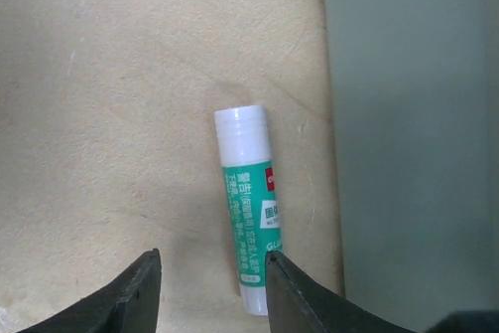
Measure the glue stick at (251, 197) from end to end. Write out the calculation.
Actual size ≈ 7.9 cm
Opposite edges: (239, 107), (267, 313)
Size in pixels = √((267 − 239)² + (313 − 107)²) = 208 px
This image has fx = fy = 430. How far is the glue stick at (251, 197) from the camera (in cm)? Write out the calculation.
Depth = focal length × actual size ÷ size in pixels = 430 × 7.9 ÷ 208 = 16.3 cm
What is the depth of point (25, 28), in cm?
15.0
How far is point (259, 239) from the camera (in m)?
0.163
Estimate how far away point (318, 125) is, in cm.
19.0
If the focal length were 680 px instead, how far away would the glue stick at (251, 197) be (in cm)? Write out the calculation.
Depth = focal length × actual size ÷ size in pixels = 680 × 7.9 ÷ 208 = 25.8 cm
